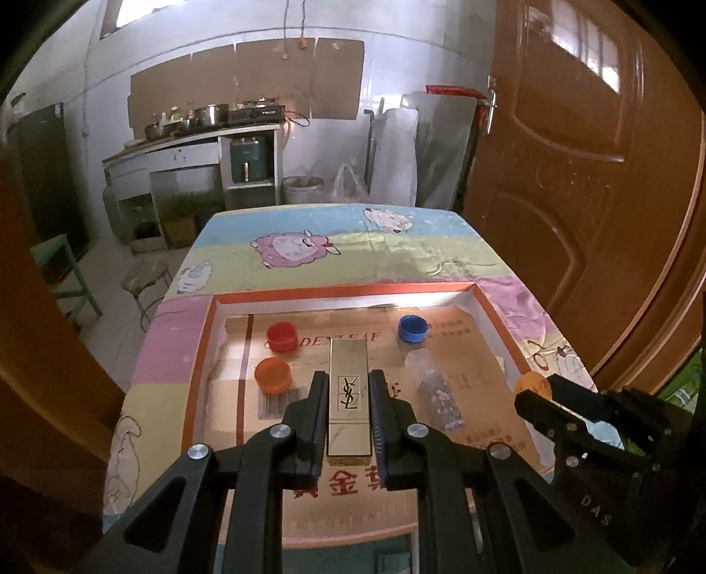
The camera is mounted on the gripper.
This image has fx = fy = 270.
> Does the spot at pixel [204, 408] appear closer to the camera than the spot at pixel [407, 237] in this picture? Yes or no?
yes
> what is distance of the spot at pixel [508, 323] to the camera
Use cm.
Somewhere near 30.5 centimetres.
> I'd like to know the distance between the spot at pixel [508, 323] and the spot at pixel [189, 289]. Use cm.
About 41.3 centimetres.
